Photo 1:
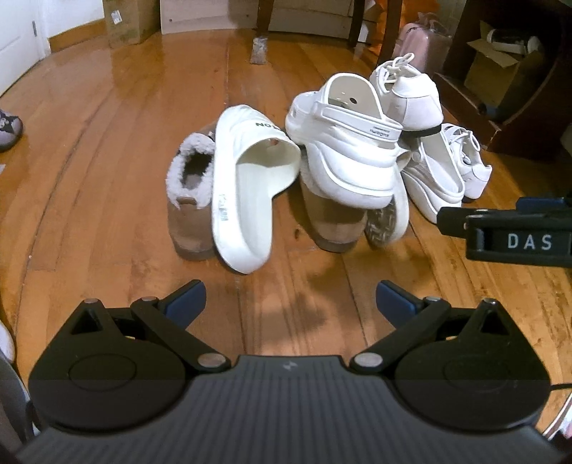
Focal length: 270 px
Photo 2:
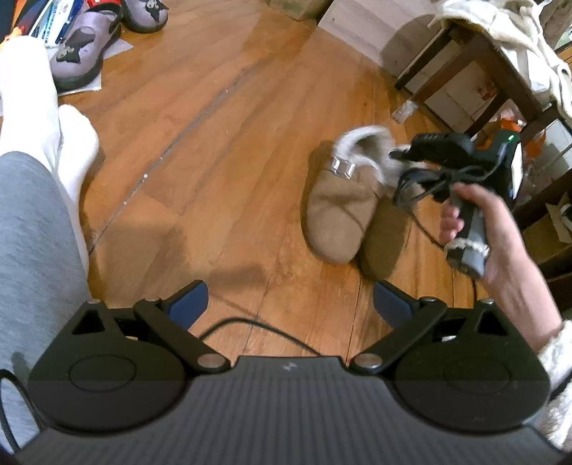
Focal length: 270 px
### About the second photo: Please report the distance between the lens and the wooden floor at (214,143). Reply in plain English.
Estimated at 39.1 cm.

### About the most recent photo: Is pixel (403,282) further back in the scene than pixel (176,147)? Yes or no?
yes

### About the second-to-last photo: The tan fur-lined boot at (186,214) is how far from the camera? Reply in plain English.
It's 26.2 cm away.

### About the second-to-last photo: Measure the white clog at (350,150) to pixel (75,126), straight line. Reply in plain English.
I get 64.6 cm.

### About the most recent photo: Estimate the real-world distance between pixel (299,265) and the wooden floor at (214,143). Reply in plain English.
The distance is about 22.6 cm.

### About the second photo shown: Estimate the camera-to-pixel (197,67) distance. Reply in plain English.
45.9 cm.

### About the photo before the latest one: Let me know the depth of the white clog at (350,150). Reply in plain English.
About 25.3 cm from the camera.

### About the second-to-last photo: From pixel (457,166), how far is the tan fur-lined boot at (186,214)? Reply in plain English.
It's about 47.0 cm.

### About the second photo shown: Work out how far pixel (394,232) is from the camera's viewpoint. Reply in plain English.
Depth: 45.3 cm.

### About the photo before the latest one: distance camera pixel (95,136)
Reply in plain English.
Pixel (95,136) sits about 44.6 cm away.

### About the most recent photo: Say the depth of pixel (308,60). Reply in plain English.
About 68.9 cm from the camera.

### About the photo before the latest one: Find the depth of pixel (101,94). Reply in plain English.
It's roughly 55.7 cm from the lens.

